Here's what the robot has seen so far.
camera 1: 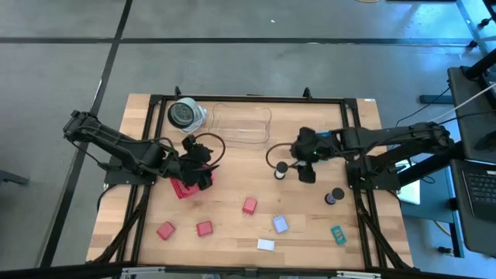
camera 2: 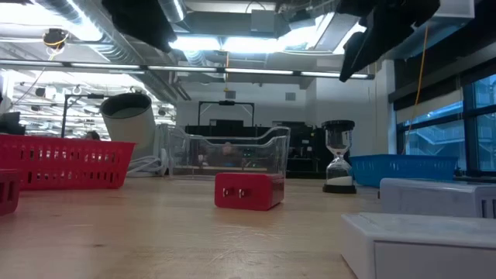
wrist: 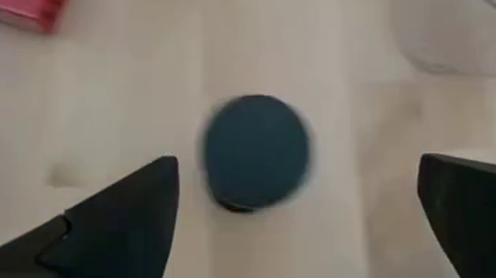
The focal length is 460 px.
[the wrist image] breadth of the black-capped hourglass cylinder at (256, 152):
44mm
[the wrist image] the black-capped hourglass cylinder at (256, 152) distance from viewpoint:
184mm
